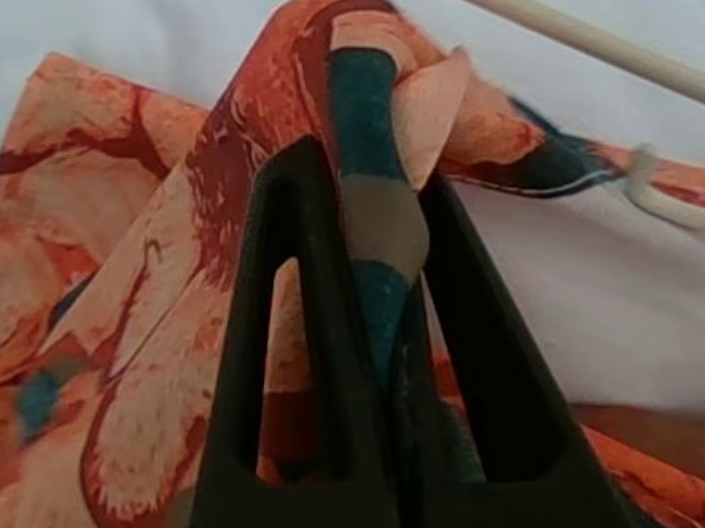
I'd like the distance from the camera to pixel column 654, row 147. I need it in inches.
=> 11.7 inches
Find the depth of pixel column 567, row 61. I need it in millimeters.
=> 301 millimeters
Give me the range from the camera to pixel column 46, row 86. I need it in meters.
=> 0.270 meters
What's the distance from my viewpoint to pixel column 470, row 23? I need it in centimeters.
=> 30.2 centimeters
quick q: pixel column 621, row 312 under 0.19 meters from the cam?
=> no
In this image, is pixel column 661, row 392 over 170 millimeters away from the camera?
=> yes
